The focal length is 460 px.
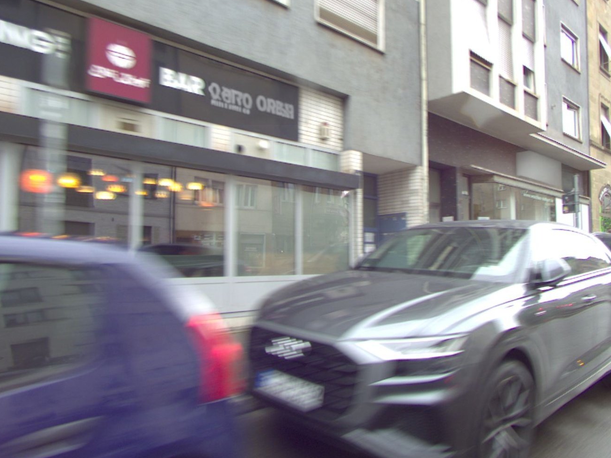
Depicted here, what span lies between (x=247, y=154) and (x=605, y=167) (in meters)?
19.1

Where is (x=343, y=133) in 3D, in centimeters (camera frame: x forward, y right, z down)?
(947, 75, -185)

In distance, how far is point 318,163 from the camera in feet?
29.5

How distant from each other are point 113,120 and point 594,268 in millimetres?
5949

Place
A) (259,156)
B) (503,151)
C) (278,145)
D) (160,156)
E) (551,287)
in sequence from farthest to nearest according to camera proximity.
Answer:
1. (503,151)
2. (278,145)
3. (259,156)
4. (160,156)
5. (551,287)

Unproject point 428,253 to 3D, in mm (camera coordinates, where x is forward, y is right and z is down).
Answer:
(5231, 1371, 266)

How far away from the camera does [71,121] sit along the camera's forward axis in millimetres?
5993

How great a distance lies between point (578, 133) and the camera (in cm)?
1887

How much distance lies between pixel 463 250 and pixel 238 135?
4332 millimetres

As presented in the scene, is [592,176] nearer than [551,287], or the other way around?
[551,287]

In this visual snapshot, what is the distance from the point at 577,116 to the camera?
19231 millimetres

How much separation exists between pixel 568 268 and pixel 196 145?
4.93 m

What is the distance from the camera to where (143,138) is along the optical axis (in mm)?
6098

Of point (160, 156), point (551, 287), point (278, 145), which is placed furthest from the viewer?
point (278, 145)

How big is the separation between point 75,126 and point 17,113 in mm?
635

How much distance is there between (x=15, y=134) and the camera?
5106 mm

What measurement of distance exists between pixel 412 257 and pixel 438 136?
741 cm

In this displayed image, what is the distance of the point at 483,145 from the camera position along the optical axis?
13637 mm

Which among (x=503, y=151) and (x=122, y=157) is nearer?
(x=122, y=157)

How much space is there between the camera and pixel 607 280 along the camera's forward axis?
4312mm

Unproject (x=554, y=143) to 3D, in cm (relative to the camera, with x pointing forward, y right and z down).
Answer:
(1538, 805, -268)

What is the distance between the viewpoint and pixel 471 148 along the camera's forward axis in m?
13.2

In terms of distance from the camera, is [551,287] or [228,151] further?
[228,151]
